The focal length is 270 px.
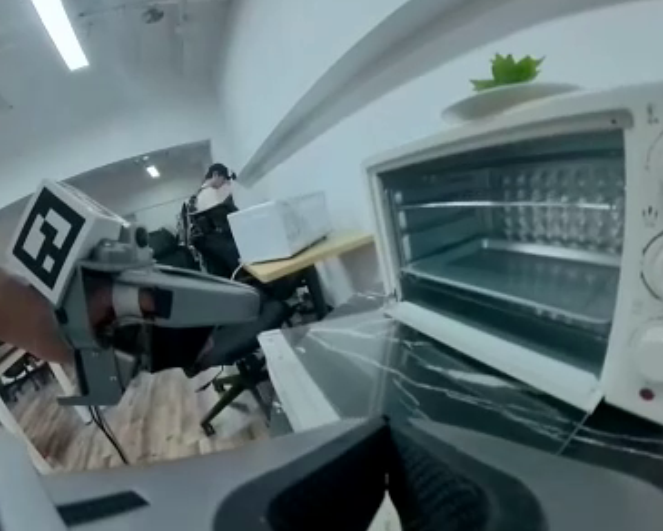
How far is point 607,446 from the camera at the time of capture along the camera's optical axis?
12.6cm

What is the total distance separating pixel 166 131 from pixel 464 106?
14.272 ft

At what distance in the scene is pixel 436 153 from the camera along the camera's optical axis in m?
0.269

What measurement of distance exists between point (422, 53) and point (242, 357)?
1.384 m

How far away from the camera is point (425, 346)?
0.360 meters

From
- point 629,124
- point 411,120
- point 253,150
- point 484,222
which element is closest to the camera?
point 629,124

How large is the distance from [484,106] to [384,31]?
2.950ft

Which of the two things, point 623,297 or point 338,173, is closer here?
point 623,297

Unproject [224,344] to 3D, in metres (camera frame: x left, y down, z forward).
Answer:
(0.482, 0.341, 1.188)

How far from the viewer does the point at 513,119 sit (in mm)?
174

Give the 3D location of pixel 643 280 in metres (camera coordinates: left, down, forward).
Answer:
(-0.206, 0.007, 0.109)

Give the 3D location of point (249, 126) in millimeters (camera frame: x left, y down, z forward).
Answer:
(792, -1279, 2449)

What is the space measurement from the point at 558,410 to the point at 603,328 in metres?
0.093

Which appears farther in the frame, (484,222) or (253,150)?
(253,150)

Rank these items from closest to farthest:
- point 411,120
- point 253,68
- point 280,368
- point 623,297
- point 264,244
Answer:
point 623,297 < point 280,368 < point 411,120 < point 264,244 < point 253,68

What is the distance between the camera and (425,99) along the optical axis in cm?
86.3

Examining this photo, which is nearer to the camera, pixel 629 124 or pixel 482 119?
pixel 629 124

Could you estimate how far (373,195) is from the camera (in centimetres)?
40.9

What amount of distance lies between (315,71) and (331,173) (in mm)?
590

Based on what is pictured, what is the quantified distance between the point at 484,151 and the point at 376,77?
3.517 feet

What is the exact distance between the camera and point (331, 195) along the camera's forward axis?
1736 mm

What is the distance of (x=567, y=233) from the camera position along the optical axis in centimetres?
33.9

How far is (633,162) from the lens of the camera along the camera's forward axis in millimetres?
102
